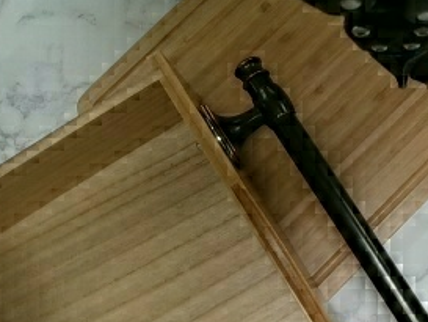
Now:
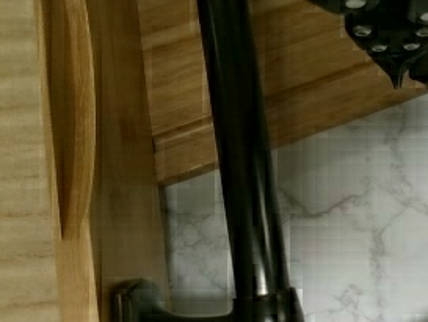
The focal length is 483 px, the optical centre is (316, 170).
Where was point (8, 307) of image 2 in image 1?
out of view
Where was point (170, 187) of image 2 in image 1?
[330, 300]
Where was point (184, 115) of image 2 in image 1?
[322, 256]
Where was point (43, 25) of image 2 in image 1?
[275, 264]
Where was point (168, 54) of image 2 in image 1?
[296, 225]
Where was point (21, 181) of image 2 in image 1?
out of view
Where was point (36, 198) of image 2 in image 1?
out of view
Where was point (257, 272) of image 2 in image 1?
out of view
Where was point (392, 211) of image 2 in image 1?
out of view
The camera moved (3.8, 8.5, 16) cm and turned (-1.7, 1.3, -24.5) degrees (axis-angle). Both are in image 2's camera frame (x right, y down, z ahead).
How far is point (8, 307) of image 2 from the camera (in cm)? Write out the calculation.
Match in image 1: out of view, so can't triangulate
Depth: about 23.4 cm
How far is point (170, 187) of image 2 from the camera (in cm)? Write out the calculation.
Match in image 1: (330, 300)
Lens distortion: small
Corrected for the turn = (330, 300) rotated by (1.7, -1.3, 24.5) degrees = (268, 277)
Disparity in x = 268 - 170 = 98 px
Pixels from centre = 268 - 316 = -48 px
Depth = (focal length * move right - pixels from centre * move ahead) / disparity = (483 * 3.8 - (-48) * 16) / 98 = (1835.4 - (-768)) / 98 = 2603.4 / 98 = 26.6 cm
